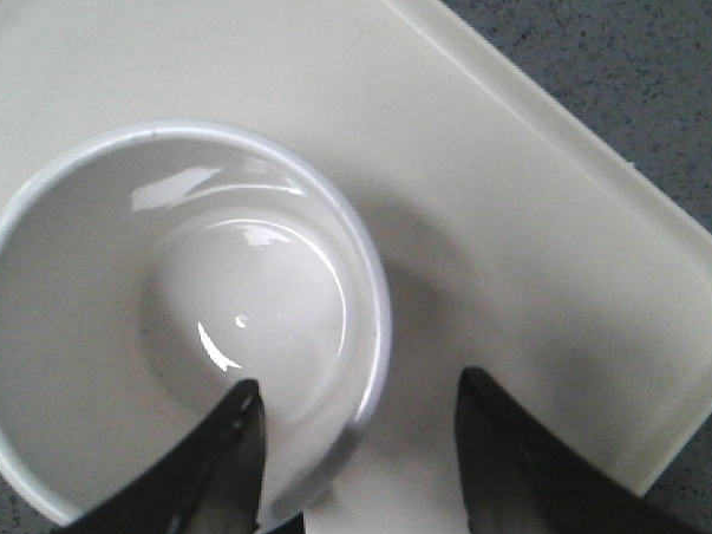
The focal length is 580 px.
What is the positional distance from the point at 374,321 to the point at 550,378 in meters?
0.102

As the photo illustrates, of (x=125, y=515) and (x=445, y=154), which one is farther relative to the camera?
(x=445, y=154)

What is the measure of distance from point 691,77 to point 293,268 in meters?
0.172

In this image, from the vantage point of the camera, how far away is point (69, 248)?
168mm

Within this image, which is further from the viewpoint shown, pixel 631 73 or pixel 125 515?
pixel 631 73

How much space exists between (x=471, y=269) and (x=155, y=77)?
0.140 meters

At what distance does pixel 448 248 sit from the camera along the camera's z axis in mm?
219

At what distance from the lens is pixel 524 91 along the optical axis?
8.52 inches

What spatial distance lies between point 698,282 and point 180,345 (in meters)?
0.191

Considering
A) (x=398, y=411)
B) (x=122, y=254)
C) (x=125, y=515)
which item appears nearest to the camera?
(x=125, y=515)

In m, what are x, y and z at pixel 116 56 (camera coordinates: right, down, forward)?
(-0.091, -0.080, 0.222)

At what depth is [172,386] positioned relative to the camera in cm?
20.8

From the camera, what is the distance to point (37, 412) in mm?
146

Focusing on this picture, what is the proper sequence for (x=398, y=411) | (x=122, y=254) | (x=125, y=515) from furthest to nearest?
(x=398, y=411), (x=122, y=254), (x=125, y=515)

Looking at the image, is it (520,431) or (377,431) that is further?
(377,431)

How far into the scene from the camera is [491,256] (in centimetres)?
21.8

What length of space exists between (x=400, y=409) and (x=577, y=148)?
0.117 meters

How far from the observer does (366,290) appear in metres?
0.144

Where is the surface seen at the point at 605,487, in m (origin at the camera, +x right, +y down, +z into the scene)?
(0.031, 0.028, 0.074)

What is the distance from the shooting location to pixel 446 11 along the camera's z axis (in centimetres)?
21.6

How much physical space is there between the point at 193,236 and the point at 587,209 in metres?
0.148

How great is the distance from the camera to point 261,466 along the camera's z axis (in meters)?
0.105

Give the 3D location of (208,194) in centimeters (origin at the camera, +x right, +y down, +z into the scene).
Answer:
(-4.9, -2.4, 19.4)
